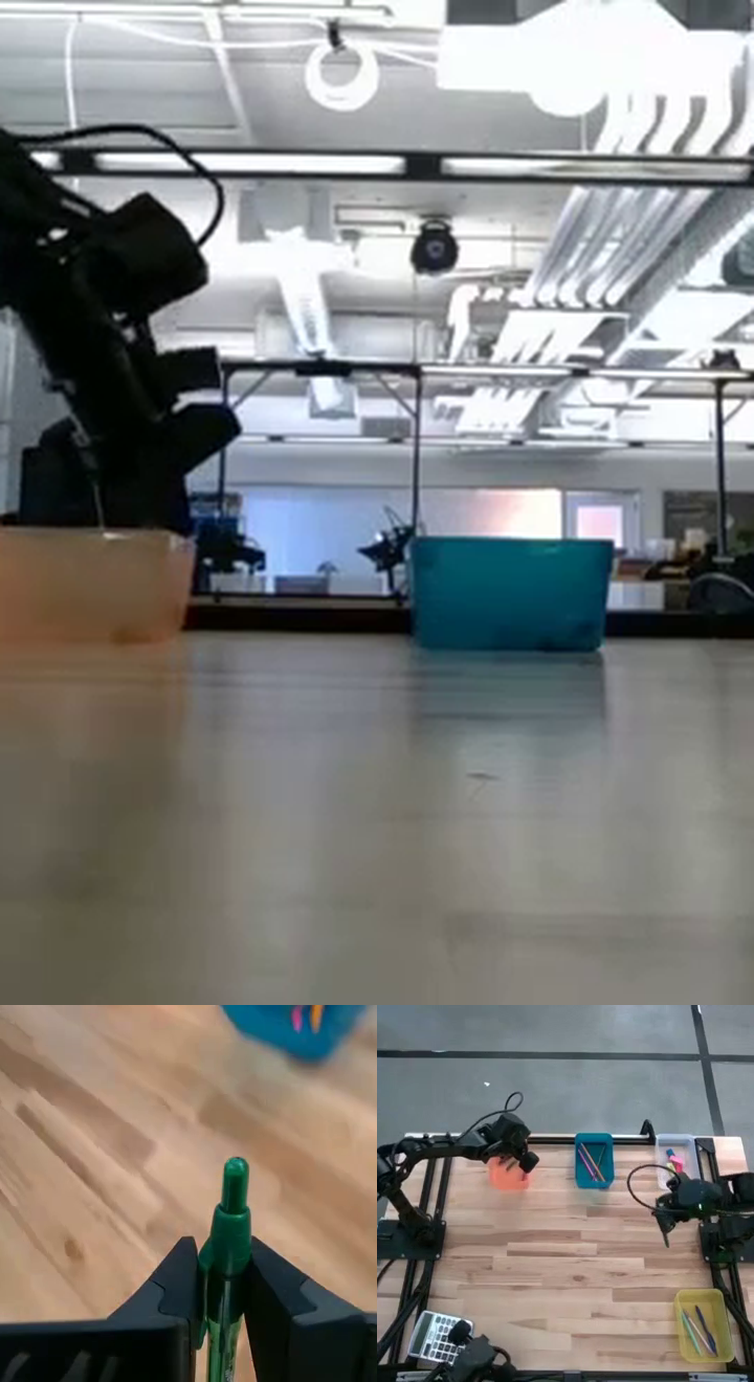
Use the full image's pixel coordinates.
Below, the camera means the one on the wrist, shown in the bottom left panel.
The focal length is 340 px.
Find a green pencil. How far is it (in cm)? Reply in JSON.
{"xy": [231, 1215], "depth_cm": 8.2}
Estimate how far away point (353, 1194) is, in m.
0.278
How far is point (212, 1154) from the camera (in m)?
0.336
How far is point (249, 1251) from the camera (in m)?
0.086
